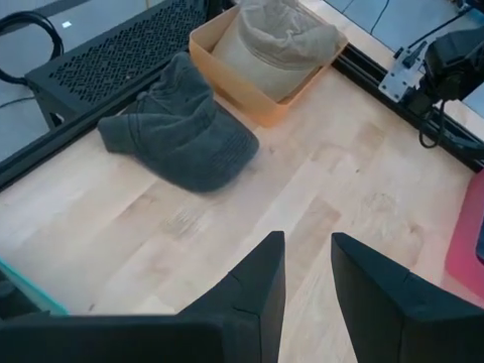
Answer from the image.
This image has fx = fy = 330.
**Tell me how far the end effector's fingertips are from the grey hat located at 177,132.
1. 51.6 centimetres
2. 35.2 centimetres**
2.

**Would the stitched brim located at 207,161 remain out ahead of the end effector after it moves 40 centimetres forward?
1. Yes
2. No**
2.

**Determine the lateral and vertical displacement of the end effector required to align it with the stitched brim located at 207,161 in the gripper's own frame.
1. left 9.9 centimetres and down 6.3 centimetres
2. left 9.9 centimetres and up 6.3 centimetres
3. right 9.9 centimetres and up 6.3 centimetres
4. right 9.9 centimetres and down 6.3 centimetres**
1.

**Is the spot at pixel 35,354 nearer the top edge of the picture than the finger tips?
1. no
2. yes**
1.

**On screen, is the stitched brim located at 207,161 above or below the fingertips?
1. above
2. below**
1.

